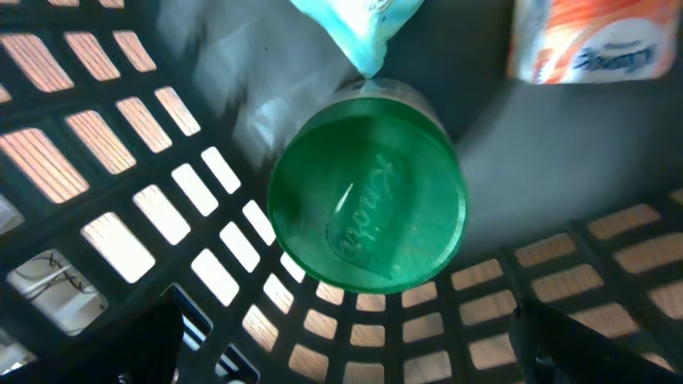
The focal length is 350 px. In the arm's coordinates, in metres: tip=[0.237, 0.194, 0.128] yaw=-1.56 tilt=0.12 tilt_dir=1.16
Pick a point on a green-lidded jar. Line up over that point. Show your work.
Green-lidded jar: at (368, 193)
Where the gripper would land: (350, 259)
Offset right in the image ~ 0.005 m
Offset up in the image ~ 0.024 m
Image right, in the arm's axes = (cos(yaw), sin(yaw)) = (cos(-1.56), sin(-1.56)) = (0.011, -1.000)
Image up, in the arm's axes = (-sin(yaw), cos(yaw)) = (1.000, 0.011)
Move = offset right * image right + offset up * image up = 0.005 * (0.011, -1.000) + 0.024 * (1.000, 0.011) = (0.024, -0.005) m
New position = tip + move = (0.237, 0.194) + (0.024, -0.005) = (0.261, 0.189) m
Distance to move = sqrt(0.024**2 + (-0.005)**2) = 0.025 m
Lined up before the move (within 0.02 m)? 0.025 >= 0.02, so no
